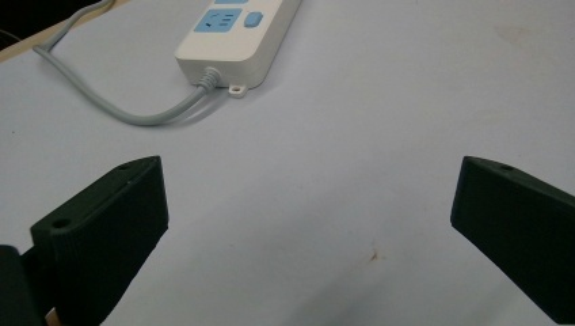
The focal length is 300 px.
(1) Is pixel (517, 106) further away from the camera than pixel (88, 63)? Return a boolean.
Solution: false
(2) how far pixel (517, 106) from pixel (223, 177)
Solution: 193 mm
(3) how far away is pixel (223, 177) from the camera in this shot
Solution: 194 mm
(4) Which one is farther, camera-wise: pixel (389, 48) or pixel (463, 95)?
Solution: pixel (389, 48)
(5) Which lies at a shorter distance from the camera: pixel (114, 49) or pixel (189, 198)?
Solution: pixel (189, 198)
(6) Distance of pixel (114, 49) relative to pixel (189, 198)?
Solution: 221 mm
